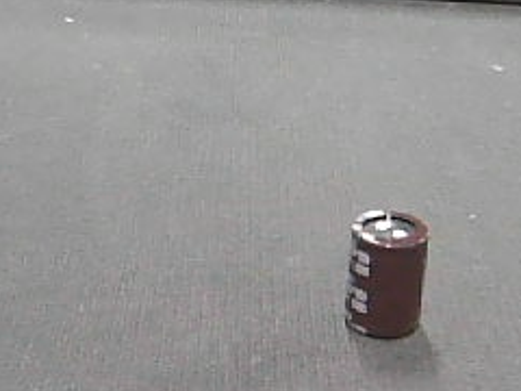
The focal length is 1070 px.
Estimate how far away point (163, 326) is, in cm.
41.8
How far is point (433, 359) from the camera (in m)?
0.408
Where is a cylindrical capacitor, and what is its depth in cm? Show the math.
Pixel: (387, 235)
Edges: (381, 337), (392, 212)
Span in the image = √((392 - 381)² + (337 - 212)²) = 125 px
Physical span ≈ 4.9 cm
Distance from the camera = focal length · physical span / span in the image = 1070 · 4.9 / 125 = 41.9 cm
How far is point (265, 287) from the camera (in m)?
0.450
